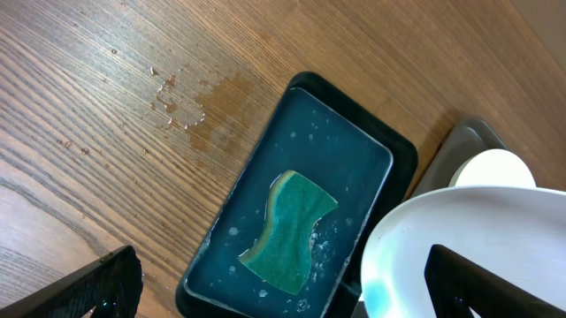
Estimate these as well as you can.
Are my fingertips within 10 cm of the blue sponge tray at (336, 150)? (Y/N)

N

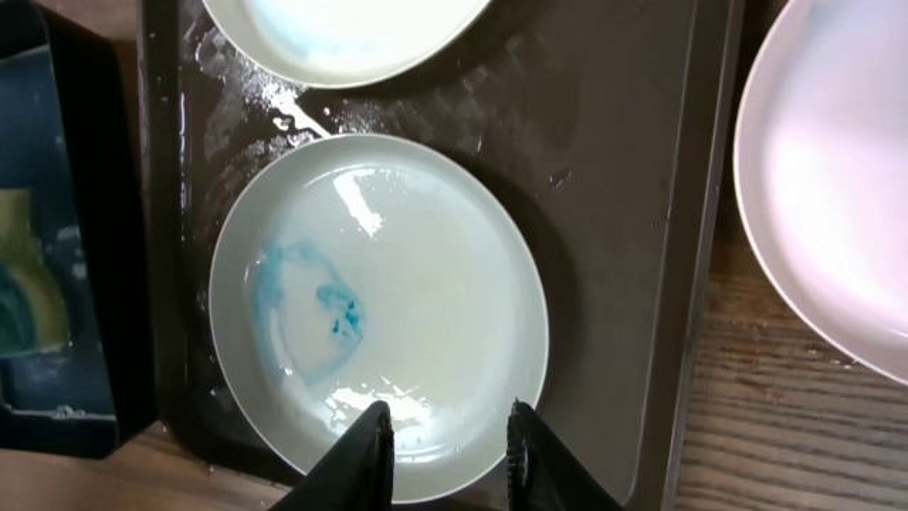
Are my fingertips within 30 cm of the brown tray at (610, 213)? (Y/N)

Y

